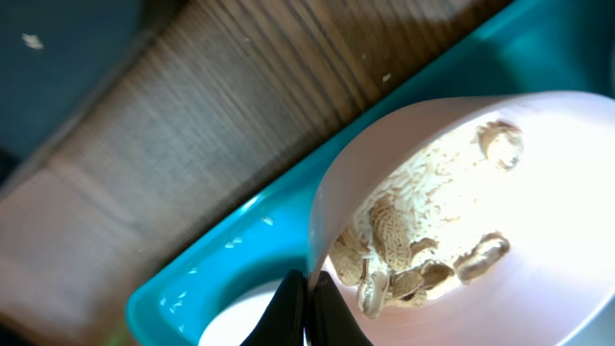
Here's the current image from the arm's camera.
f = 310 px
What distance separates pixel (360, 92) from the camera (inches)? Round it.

6 inches

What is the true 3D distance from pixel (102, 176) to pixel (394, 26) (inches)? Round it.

7 inches

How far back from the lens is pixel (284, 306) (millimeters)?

69 millimeters

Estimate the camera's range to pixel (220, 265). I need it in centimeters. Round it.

20 centimeters

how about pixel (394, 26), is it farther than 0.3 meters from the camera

no

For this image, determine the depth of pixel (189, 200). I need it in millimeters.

181 millimeters

